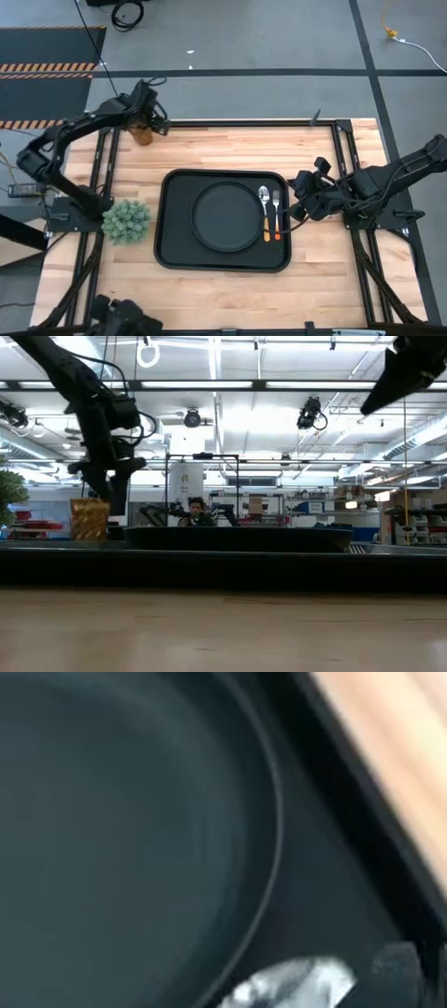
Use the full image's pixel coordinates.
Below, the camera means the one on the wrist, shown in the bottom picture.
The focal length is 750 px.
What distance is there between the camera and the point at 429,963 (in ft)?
1.04

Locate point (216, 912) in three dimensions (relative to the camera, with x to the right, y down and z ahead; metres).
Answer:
(-0.001, 0.029, 0.309)

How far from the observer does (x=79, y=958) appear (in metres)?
0.31

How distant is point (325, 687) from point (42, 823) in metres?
0.17

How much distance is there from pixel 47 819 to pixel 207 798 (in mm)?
68

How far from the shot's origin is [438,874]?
35.2cm

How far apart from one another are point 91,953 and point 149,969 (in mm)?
25

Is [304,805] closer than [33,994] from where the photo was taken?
No

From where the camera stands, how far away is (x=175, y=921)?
0.31 meters

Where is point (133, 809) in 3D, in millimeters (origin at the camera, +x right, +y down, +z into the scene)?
(-38, -13, 345)

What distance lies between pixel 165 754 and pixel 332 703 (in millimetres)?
103

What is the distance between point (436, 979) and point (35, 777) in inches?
7.76

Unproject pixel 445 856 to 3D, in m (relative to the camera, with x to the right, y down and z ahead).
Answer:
(0.110, 0.008, 0.358)

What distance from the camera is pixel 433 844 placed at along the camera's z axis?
36.2 cm

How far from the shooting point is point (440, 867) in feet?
1.16

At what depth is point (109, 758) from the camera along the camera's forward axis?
14.10 inches

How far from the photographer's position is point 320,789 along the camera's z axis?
36.8cm

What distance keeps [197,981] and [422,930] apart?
0.341 ft

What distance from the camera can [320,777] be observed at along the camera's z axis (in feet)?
1.21
